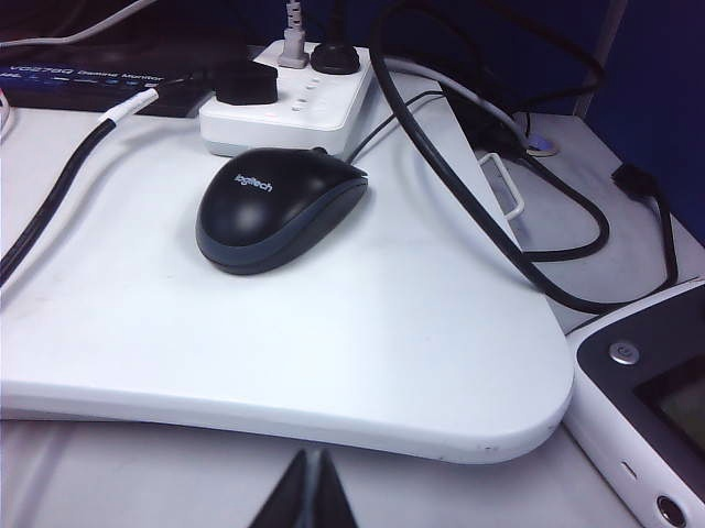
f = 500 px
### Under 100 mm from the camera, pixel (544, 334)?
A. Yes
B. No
B.

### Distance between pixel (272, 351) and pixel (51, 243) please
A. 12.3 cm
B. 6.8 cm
A.

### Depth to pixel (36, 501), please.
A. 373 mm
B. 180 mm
B.

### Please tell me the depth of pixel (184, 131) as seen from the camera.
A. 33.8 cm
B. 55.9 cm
A.

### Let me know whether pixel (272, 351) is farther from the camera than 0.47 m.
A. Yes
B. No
B.

